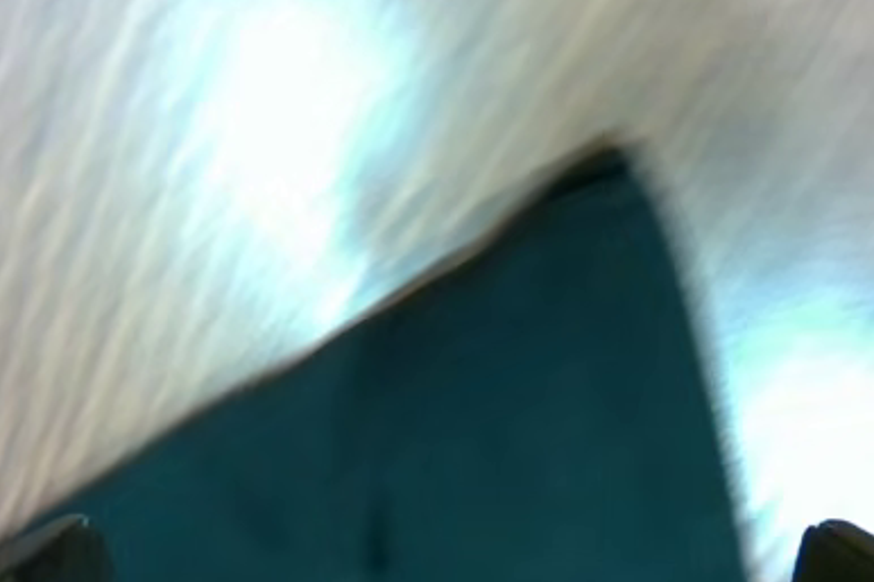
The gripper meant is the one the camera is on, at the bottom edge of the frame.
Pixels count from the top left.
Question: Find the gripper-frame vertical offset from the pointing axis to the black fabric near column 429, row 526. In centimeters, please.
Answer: 11.8 centimetres down

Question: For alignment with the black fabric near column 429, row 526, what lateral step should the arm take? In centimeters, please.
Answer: 0.9 centimetres left

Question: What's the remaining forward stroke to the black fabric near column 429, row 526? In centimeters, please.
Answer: 13.5 centimetres

